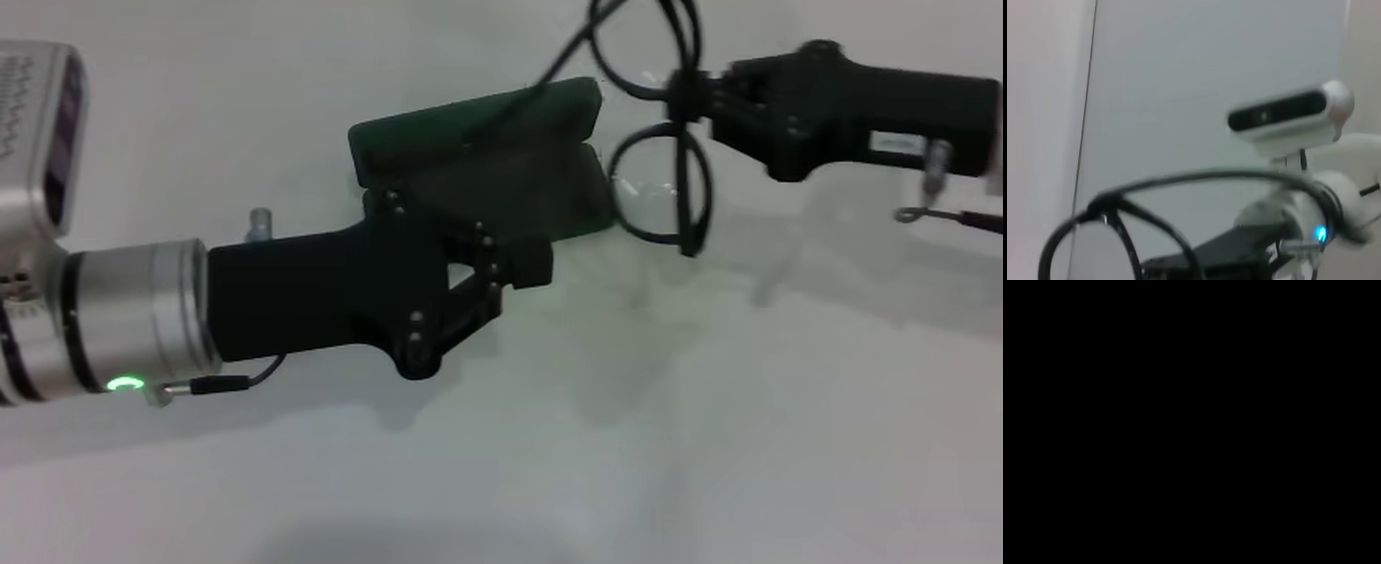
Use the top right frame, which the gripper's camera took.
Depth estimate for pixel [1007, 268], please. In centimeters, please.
69.2 centimetres

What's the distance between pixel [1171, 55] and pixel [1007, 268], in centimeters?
39.4 centimetres

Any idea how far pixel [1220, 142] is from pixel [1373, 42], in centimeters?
89.9 centimetres

